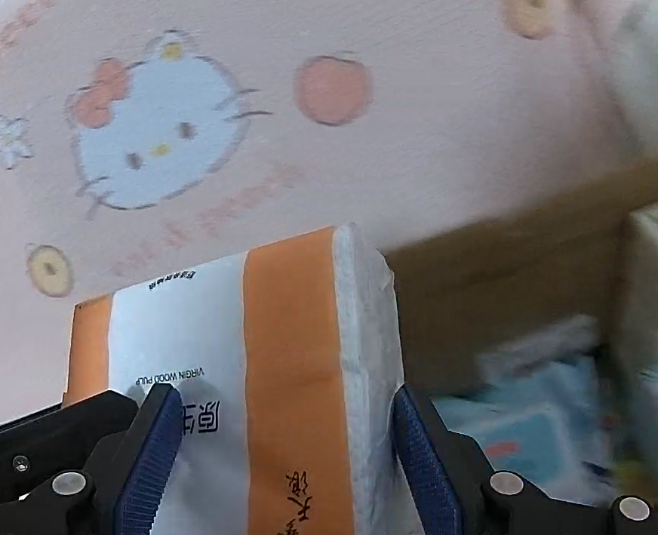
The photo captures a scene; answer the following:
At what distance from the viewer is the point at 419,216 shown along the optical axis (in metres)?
0.373

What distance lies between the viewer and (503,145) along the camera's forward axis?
334mm

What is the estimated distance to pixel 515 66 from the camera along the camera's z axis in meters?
0.307

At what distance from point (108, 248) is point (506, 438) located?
394mm

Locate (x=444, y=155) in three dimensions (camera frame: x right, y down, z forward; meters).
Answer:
(0.091, -0.086, 0.349)

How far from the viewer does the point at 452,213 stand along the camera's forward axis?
366mm

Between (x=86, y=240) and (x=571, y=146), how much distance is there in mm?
453

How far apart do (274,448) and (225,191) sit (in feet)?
1.058

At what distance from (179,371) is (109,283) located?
0.375m

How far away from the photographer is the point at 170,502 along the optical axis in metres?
0.112

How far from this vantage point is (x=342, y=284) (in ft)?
0.364

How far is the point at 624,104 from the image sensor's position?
0.291m

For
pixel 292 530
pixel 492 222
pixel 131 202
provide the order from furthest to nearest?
1. pixel 131 202
2. pixel 492 222
3. pixel 292 530

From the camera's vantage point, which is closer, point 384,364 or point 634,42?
point 384,364

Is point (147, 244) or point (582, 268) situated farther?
point (147, 244)

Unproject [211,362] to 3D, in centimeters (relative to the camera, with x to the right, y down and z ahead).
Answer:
(-3.1, 2.5, 11.8)

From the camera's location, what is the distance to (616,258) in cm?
22.4

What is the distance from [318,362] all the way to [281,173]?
0.970 feet

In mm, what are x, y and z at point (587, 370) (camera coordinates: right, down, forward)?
(173, 67, 269)

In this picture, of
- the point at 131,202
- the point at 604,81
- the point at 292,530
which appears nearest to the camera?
the point at 292,530

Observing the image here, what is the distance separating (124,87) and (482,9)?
306 millimetres

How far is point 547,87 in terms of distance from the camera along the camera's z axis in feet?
1.007

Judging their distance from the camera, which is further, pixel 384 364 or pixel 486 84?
pixel 486 84
